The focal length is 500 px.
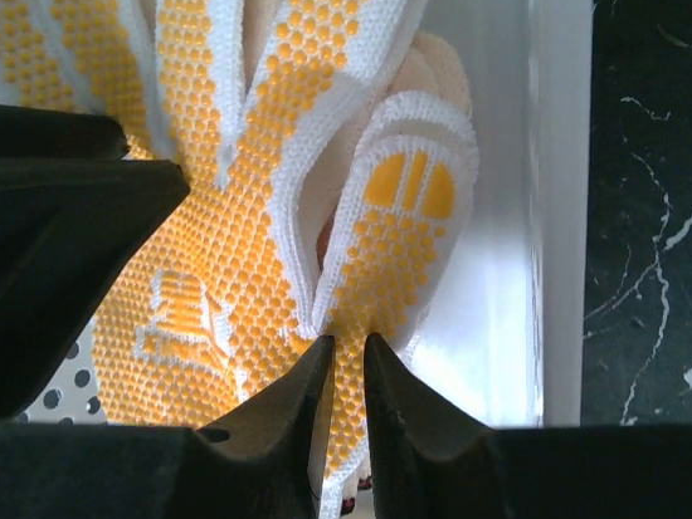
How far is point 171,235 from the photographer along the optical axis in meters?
0.153

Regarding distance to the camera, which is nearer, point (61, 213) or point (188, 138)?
point (61, 213)

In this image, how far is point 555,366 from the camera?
16.6cm

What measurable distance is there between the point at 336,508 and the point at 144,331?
0.085 meters

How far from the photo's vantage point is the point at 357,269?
129mm

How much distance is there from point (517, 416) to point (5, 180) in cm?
17.1

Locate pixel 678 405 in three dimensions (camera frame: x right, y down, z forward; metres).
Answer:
(0.110, 0.048, 0.157)

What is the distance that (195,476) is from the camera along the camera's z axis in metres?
0.032

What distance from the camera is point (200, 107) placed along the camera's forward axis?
136 millimetres

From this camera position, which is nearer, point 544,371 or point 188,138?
point 188,138

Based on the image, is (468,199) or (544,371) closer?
(468,199)

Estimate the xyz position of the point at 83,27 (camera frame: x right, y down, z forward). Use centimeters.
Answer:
(-7.4, -6.5, 14.2)

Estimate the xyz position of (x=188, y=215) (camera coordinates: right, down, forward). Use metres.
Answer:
(-0.047, -0.013, 0.148)

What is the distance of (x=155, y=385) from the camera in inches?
6.45

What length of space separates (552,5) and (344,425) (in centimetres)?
12.6

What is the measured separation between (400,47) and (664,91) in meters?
0.072

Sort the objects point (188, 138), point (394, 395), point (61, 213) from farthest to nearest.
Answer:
1. point (188, 138)
2. point (61, 213)
3. point (394, 395)

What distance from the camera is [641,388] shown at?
0.525 ft

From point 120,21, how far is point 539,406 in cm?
18.1

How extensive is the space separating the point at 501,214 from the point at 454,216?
0.035m

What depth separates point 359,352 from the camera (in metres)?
0.137

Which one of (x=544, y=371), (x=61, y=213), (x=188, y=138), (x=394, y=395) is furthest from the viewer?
(x=544, y=371)

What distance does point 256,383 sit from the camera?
0.147 m
